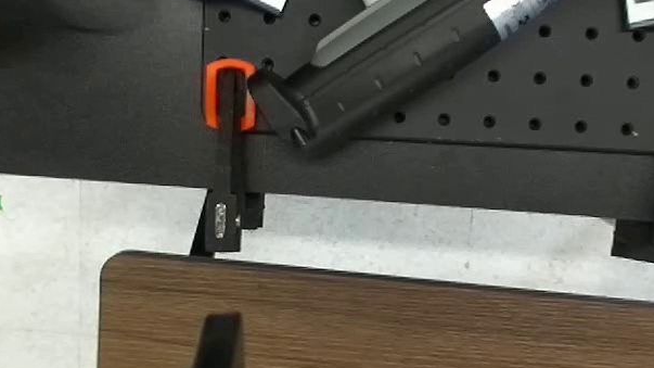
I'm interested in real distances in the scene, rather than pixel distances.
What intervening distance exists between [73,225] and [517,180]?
0.891 metres

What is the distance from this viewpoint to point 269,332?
54.7 centimetres

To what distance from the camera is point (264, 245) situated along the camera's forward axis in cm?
120.3

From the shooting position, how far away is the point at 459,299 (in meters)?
0.535

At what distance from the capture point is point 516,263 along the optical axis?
119.0cm

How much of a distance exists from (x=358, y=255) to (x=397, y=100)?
73.0 centimetres

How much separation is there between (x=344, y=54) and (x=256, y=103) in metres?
0.075

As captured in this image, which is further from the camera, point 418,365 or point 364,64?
point 418,365

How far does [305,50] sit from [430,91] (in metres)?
0.084

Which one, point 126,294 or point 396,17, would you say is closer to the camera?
point 396,17

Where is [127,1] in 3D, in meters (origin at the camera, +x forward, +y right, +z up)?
(0.529, -0.129, 0.117)

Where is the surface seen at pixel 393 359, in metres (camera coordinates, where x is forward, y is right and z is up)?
(0.543, 0.046, -0.122)

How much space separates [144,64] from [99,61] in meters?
0.031

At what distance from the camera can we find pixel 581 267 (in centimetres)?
117.6

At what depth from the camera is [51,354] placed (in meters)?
1.268

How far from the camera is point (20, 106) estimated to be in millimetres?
543

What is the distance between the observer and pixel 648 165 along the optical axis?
51.5 centimetres

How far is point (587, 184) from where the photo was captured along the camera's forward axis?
0.520 m

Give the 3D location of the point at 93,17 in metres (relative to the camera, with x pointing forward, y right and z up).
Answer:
(0.532, -0.152, 0.107)

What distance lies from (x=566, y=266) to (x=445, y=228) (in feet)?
0.621
